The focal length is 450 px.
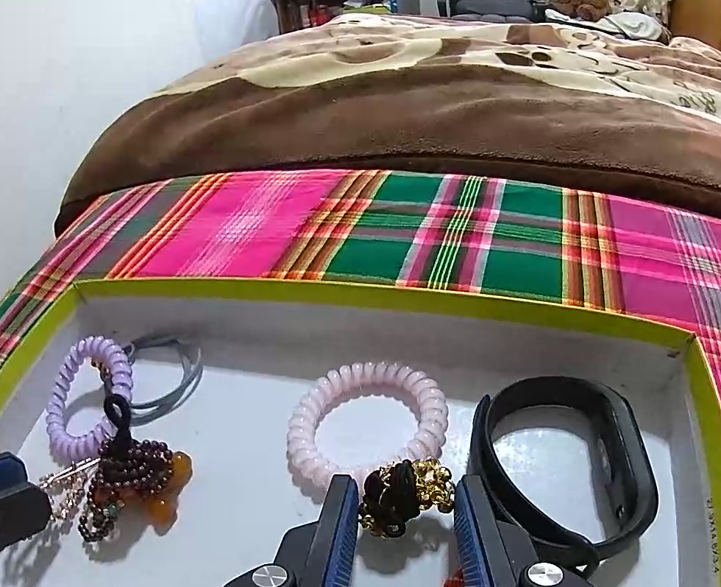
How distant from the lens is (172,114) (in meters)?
0.69

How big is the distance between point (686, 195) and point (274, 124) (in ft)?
1.85

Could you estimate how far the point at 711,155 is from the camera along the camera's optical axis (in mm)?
469

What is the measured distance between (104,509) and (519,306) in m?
0.15

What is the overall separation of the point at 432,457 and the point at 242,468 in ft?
0.21

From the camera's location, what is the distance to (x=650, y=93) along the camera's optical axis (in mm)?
698

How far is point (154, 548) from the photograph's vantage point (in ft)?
0.40

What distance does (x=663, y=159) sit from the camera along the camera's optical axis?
0.48 meters

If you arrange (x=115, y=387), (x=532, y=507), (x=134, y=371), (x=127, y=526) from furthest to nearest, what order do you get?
(x=134, y=371) → (x=115, y=387) → (x=127, y=526) → (x=532, y=507)

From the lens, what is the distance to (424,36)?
1041 millimetres

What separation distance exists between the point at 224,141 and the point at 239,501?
0.60m

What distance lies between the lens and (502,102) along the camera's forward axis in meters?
0.59

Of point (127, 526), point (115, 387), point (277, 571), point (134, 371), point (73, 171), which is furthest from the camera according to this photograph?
point (73, 171)

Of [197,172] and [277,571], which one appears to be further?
[197,172]

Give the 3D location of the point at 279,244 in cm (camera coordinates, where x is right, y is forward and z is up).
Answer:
(-4.6, 25.4, 2.9)

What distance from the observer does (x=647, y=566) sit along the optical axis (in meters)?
0.10

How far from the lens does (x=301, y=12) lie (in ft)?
7.54

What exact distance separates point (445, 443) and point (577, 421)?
0.05 m

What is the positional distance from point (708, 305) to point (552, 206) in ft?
0.36

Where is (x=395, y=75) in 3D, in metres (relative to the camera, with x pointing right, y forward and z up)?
(0.048, 0.675, 0.357)

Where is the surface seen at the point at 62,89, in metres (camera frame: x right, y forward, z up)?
(-1.017, 1.187, 0.746)

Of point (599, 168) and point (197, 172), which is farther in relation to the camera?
point (197, 172)

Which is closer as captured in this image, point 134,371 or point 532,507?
point 532,507
